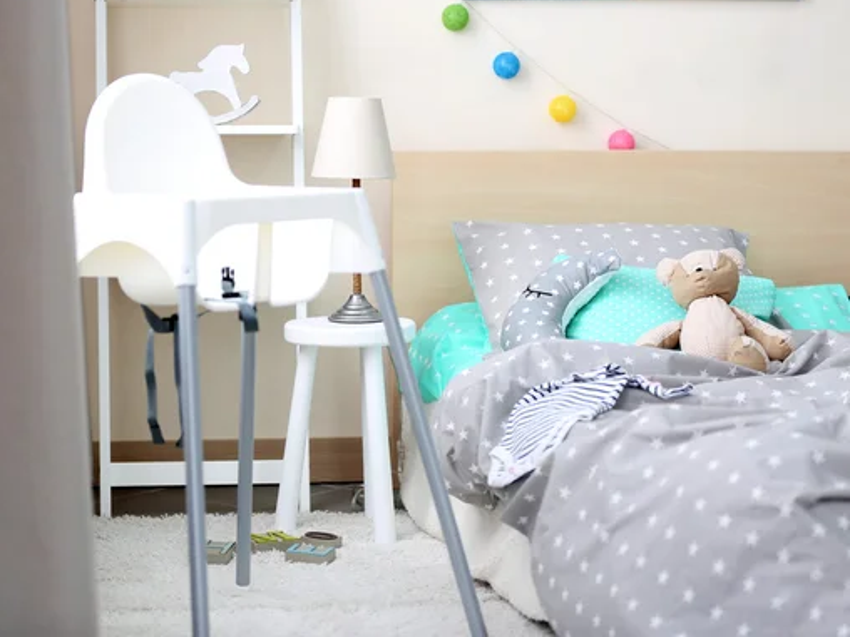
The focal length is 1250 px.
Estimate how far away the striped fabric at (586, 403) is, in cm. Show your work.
Edges: (489, 485), (691, 384)
Physical size ~ 35.6 cm
Size in the image = sqrt((691 - 489)**2 + (485 - 384)**2) = 226 px
Distance from the camera = focal length * physical size / size in the image = 1250 * 35.6 / 226 = 196.9 cm
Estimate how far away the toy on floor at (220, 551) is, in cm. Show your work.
Edges: (205, 551), (235, 551)
Physical size ~ 5.9 cm
Size in the image = 235 - 205 = 30 px
Distance from the camera = focal length * physical size / size in the image = 1250 * 5.9 / 30 = 245.8 cm
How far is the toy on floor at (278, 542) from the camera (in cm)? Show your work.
Edges: (250, 541), (300, 541)
Physical size ~ 10.1 cm
Size in the image = 300 - 250 = 50 px
Distance from the camera = focal length * physical size / size in the image = 1250 * 10.1 / 50 = 252.5 cm
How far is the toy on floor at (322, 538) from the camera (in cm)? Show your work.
Edges: (302, 536), (342, 541)
Physical size ~ 8.4 cm
Size in the image = sqrt((342 - 302)**2 + (541 - 536)**2) = 40 px
Distance from the camera = focal length * physical size / size in the image = 1250 * 8.4 / 40 = 262.5 cm
